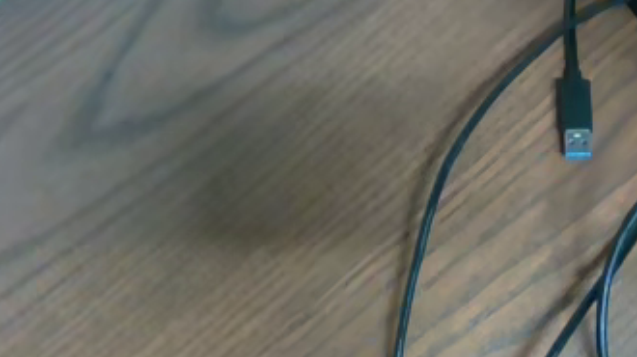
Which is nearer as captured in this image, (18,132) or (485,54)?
(485,54)

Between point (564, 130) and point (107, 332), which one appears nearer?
point (564, 130)

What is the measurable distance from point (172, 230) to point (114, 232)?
0.101 ft

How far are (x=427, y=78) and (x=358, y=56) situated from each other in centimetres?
3.9

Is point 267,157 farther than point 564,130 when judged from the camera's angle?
Yes

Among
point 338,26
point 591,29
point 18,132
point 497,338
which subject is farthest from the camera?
point 18,132

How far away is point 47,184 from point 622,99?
0.989 ft

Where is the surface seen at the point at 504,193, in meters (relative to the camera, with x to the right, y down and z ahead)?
(0.091, 0.007, 0.299)

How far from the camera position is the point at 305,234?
315 millimetres

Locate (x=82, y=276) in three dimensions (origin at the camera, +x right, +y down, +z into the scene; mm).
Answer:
(-118, 51, 335)

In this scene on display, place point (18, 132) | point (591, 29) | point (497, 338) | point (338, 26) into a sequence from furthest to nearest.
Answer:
point (18, 132), point (338, 26), point (591, 29), point (497, 338)

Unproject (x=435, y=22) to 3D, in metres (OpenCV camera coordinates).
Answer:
(0.063, -0.083, 0.333)

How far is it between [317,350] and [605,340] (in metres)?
0.134

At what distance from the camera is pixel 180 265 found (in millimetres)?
325

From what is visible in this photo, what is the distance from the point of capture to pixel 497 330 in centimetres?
28.1

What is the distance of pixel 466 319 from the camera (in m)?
0.286

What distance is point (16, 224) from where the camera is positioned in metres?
0.352

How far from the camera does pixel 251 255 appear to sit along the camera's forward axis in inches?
12.53

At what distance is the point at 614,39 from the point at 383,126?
0.127m

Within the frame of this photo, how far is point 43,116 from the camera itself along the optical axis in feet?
1.204

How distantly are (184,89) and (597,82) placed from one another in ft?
0.710

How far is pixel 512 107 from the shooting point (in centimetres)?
31.0

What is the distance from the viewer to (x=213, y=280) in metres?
0.319
